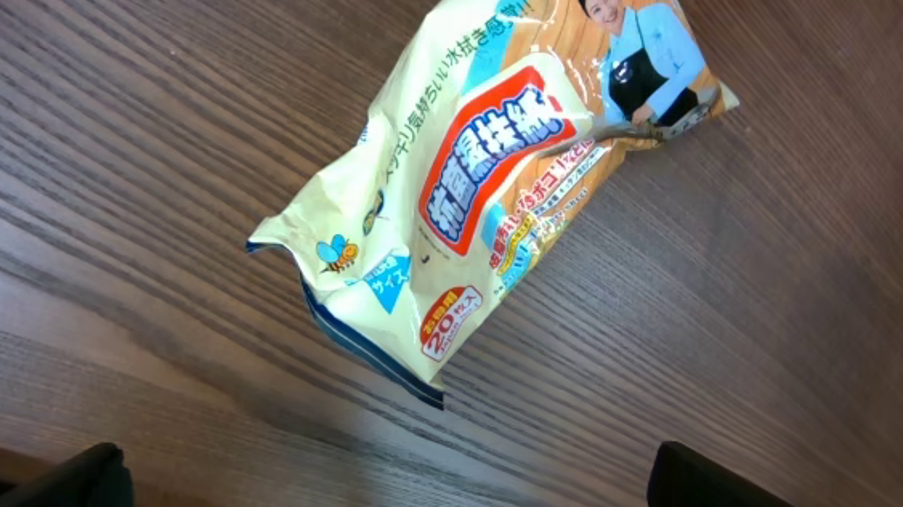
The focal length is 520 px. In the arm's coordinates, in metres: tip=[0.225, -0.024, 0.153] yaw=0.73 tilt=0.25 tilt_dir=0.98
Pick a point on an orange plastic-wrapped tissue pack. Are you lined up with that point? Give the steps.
Orange plastic-wrapped tissue pack: pixel (541, 84)
Where the gripper would land: (313, 253)
Offset right in the image ≈ 0.093 m
Offset up in the image ≈ 0.064 m
Image right, in the arm's axes = (cos(yaw), sin(yaw)) = (cos(0.73), sin(0.73)) = (0.745, 0.667)
Image up, in the arm's axes = (-sin(yaw), cos(yaw)) = (-0.667, 0.745)
Move = offset right × image right + offset up × image up = 0.093 × (0.745, 0.667) + 0.064 × (-0.667, 0.745) = (0.027, 0.110) m
Target = tip + move = (0.225, -0.024) + (0.027, 0.110) = (0.252, 0.086) m
Length of the move = √(0.027² + 0.110²) = 0.113 m
Lined up (within 0.02 m)? 0.113 ≥ 0.02, so no
